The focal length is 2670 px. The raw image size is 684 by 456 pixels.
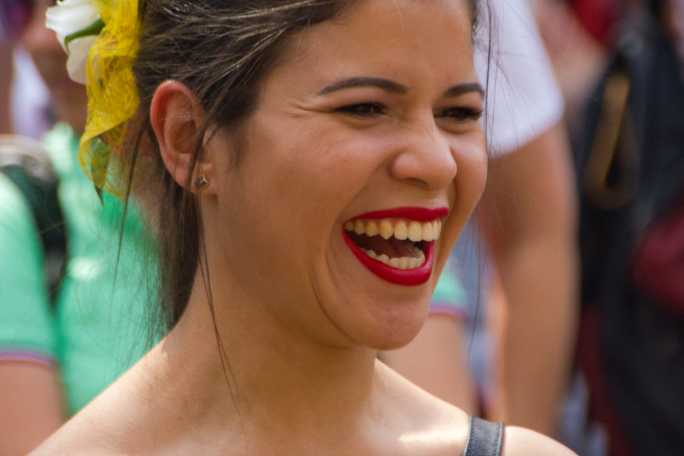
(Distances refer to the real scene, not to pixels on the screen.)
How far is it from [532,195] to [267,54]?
2687 mm

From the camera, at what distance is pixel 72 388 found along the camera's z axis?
4670mm

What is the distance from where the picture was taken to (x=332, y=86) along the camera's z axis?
325 centimetres

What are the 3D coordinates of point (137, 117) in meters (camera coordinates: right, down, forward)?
(-0.29, -0.15, 3.74)

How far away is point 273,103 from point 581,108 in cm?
521

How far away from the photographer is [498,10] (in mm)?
5120

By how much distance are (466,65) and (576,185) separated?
420 cm

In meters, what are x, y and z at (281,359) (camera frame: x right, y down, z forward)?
(-0.08, 0.17, 3.51)

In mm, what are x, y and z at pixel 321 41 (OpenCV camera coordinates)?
(-25, -231, 3298)

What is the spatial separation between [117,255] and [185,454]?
660mm

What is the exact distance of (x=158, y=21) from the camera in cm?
362

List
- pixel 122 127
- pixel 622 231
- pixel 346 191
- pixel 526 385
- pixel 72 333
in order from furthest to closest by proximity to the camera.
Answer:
1. pixel 622 231
2. pixel 526 385
3. pixel 72 333
4. pixel 122 127
5. pixel 346 191

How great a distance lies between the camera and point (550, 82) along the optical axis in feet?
19.4

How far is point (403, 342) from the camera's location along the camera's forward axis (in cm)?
334

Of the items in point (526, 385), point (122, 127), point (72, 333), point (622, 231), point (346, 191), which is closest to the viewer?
point (346, 191)

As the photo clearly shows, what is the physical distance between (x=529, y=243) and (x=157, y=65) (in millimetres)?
2590

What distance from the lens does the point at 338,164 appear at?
3218 millimetres

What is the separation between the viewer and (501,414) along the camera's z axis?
6.09m

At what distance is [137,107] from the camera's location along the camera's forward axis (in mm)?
3731

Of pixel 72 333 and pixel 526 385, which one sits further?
pixel 526 385

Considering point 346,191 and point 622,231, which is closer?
point 346,191

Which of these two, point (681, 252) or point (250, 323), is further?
point (681, 252)

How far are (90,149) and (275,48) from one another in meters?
0.65
